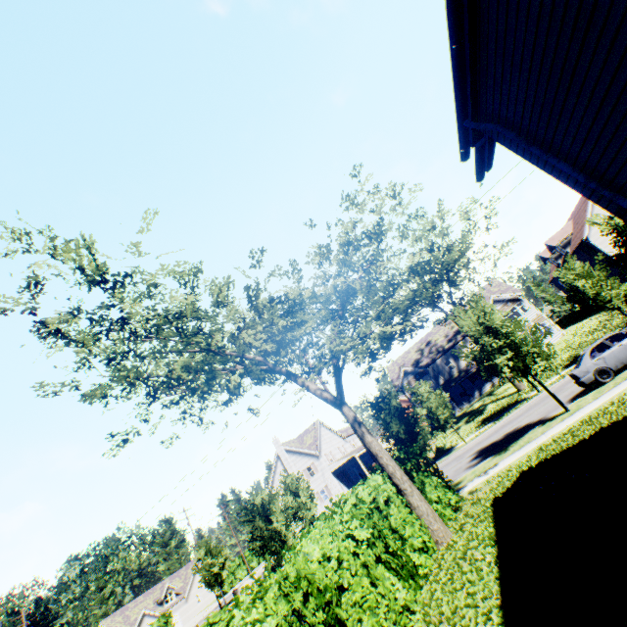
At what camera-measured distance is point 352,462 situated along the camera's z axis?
51562 millimetres

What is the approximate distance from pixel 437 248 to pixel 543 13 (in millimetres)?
28489

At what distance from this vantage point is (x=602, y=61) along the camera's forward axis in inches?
152

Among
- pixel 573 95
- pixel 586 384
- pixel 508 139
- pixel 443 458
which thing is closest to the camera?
pixel 573 95

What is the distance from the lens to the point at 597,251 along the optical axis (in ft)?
118

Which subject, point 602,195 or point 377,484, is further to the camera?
point 377,484

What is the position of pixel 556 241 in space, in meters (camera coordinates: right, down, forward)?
(32.71, -9.68, 42.12)

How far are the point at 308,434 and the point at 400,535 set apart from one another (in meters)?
44.6

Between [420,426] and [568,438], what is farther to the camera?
[420,426]

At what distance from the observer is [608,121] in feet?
14.5

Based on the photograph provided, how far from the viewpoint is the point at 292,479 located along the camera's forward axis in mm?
32969

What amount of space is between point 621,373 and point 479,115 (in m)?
15.3

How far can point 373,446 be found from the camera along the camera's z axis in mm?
10609

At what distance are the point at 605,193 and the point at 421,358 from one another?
4359cm

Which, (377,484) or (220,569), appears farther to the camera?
(220,569)

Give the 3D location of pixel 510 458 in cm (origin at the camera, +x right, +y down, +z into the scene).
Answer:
(910, 671, 1445)

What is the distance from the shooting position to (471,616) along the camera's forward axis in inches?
213

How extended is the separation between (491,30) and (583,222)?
42871 millimetres

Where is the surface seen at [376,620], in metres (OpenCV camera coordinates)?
(1.15, 5.57, 5.69)

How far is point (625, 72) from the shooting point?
3752 mm

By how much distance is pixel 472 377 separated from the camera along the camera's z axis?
137 ft

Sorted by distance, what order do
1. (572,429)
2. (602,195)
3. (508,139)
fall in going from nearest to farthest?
1. (602,195)
2. (508,139)
3. (572,429)

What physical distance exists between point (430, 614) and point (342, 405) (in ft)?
19.7
